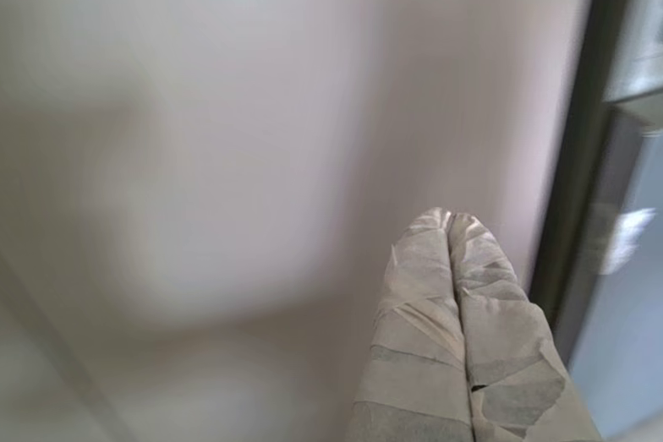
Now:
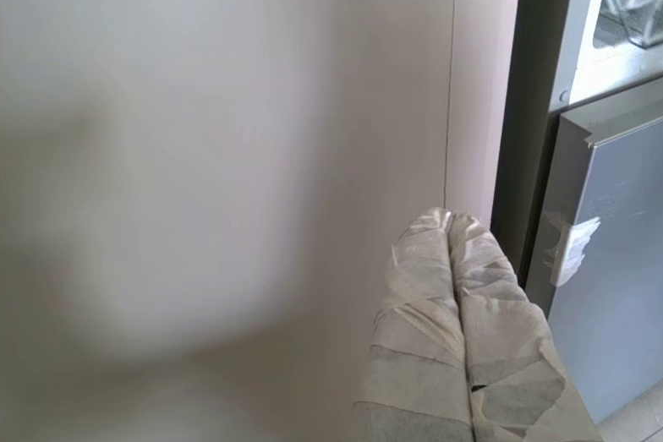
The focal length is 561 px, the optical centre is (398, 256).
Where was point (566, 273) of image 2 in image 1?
[614, 262]
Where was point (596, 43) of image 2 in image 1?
[659, 36]
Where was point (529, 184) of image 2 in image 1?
[582, 174]
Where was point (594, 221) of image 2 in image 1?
[648, 211]
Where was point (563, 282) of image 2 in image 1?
[611, 271]
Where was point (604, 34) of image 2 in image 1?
out of view
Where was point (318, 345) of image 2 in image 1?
[365, 316]
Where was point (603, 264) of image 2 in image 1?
[649, 262]
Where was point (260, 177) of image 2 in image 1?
[328, 146]
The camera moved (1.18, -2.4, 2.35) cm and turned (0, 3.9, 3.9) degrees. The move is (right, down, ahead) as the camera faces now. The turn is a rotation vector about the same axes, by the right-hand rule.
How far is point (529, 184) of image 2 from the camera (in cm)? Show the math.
Match in image 1: (582, 174)
Lens distortion: small
With the camera's turn undone = (582, 174) rotated by (0, -3.9, -3.9) degrees = (535, 165)
Disparity in y = 165 − 184 = -19 px
Pixels from centre = 165 − 256 = -91 px
Depth = (focal length × move down − pixels from centre × move ahead) ÷ disparity = (561 × (-2.4) − (-91) × 2.35) ÷ (-19) = (-1346.4 − (-213.85)) ÷ (-19) = -1132.55 ÷ (-19) = 59.6 cm
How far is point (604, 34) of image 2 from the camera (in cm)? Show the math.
Match in image 1: out of view, so can't triangulate
Depth ≈ 52.7 cm
